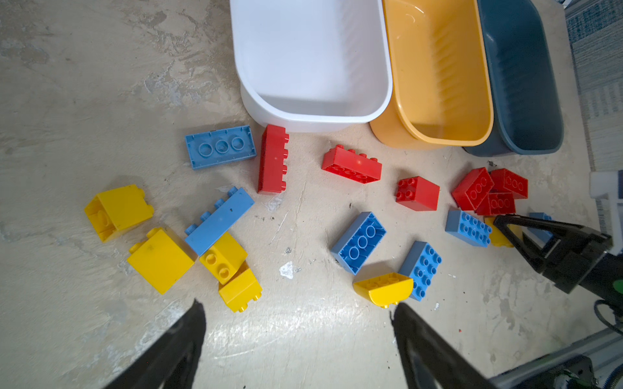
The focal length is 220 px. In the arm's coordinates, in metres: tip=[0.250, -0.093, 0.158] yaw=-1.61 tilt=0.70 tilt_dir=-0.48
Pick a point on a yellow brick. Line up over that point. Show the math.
Yellow brick: pixel (117, 209)
Where the gripper would land: (255, 262)
Gap right in the picture ≈ -0.115 m
Gap up in the picture ≈ 0.048 m
Picture right, in the arm's axes = (cos(yaw), sin(yaw)) = (cos(-1.61), sin(-1.61)) = (-0.039, -0.999)
Picture up, in the arm's axes = (-sin(yaw), cos(yaw)) = (0.999, -0.039)
Move = gap right × picture right + gap up × picture up = -0.115 × (-0.039, -0.999) + 0.048 × (0.999, -0.039) = (0.052, 0.113) m
Target = tip + move = (0.250, -0.093) + (0.052, 0.113) = (0.302, 0.020) m
Length of the move = √(0.052² + 0.113²) = 0.124 m
Lined up before moving (within 0.02 m)? 0.124 ≥ 0.02, so no
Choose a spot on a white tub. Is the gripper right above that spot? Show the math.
White tub: pixel (312, 54)
Where the gripper would land: (255, 262)
Gap right in the picture ≈ 0.060 m
Gap up in the picture ≈ 0.234 m
Picture right, in the arm's axes = (cos(yaw), sin(yaw)) = (cos(-1.61), sin(-1.61)) = (-0.039, -0.999)
Picture up, in the arm's axes = (-sin(yaw), cos(yaw)) = (0.999, -0.039)
Move = gap right × picture right + gap up × picture up = 0.060 × (-0.039, -0.999) + 0.234 × (0.999, -0.039) = (0.231, -0.069) m
Target = tip + move = (0.250, -0.093) + (0.231, -0.069) = (0.481, -0.162) m
Length of the move = √(0.231² + (-0.069)²) = 0.241 m
Lined up (within 0.02 m)? 0.241 ≥ 0.02, so no
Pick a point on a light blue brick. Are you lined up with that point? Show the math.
Light blue brick: pixel (364, 234)
Where the gripper would land: (255, 262)
Gap right in the picture ≈ 0.120 m
Gap up in the picture ≈ 0.027 m
Picture right, in the arm's axes = (cos(yaw), sin(yaw)) = (cos(-1.61), sin(-1.61)) = (-0.039, -0.999)
Picture up, in the arm's axes = (-sin(yaw), cos(yaw)) = (0.999, -0.039)
Move = gap right × picture right + gap up × picture up = 0.120 × (-0.039, -0.999) + 0.027 × (0.999, -0.039) = (0.022, -0.121) m
Target = tip + move = (0.250, -0.093) + (0.022, -0.121) = (0.272, -0.214) m
Length of the move = √(0.022² + (-0.121)²) = 0.123 m
Lined up (within 0.02 m)? 0.123 ≥ 0.02, so no
